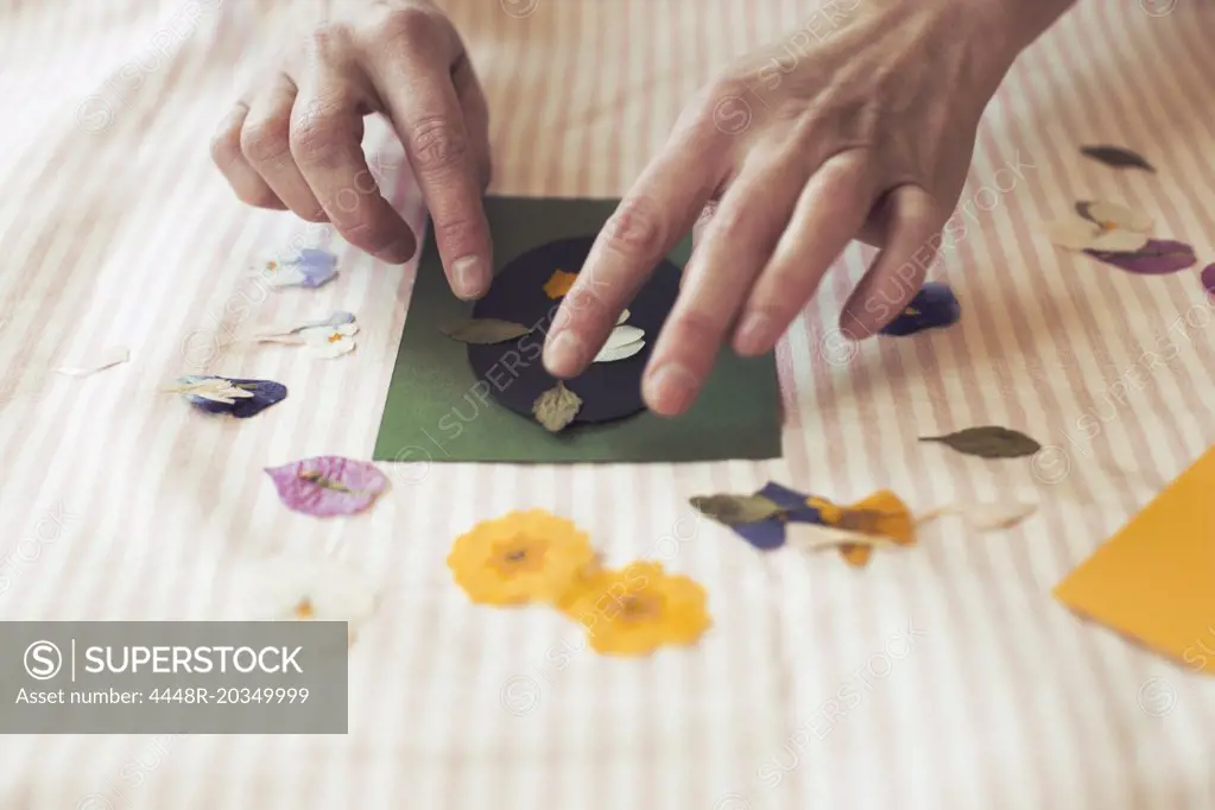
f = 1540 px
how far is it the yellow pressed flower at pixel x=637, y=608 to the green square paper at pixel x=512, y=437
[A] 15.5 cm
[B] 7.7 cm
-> B
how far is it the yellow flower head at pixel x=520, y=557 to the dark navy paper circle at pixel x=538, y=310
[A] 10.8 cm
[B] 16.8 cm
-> A
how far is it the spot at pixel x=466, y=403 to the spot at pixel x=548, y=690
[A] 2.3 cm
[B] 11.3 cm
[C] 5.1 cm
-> B
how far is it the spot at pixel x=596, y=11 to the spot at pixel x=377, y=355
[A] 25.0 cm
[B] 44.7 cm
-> A
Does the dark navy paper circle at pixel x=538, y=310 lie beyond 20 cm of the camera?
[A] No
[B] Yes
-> B
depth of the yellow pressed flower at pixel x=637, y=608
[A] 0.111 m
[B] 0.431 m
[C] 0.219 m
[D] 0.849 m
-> B
